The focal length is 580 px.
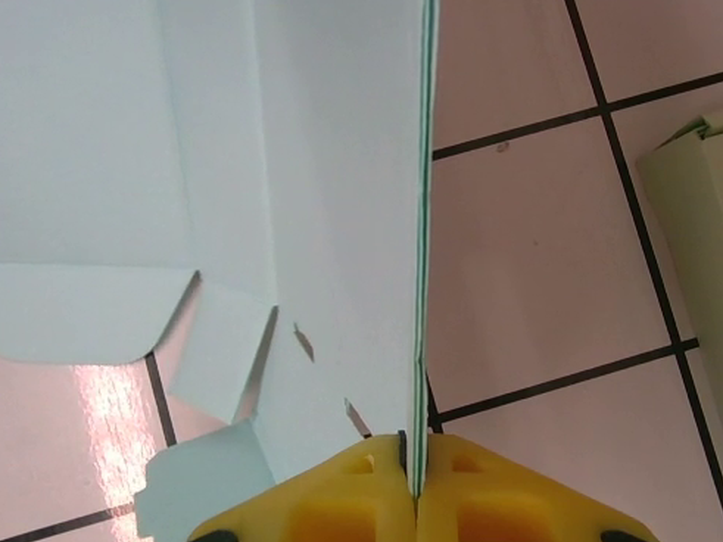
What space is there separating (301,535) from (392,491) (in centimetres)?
1.2

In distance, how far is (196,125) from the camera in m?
0.214

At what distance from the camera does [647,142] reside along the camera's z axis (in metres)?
0.225

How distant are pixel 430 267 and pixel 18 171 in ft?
0.523

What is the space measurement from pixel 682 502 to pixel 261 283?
182 millimetres

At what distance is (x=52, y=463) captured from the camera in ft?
0.762

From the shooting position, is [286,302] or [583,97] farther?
[583,97]

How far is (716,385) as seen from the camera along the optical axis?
0.215 m

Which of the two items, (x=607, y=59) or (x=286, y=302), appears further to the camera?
(x=607, y=59)

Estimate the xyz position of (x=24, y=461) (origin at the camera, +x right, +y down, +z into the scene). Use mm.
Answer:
(-129, 73, 233)

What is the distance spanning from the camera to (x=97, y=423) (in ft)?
0.761

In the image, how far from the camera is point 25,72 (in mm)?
220

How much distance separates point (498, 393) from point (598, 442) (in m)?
0.043

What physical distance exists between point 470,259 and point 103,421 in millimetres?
155

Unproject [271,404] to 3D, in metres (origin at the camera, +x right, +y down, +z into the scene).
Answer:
(-0.032, 0.048, 0.213)

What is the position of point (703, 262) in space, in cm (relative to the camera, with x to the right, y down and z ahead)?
(12.4, -0.3, 20.2)

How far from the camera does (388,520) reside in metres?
0.066

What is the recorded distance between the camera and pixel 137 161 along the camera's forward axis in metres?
0.223

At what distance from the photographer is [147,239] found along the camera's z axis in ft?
0.748

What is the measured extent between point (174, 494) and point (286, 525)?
0.580ft
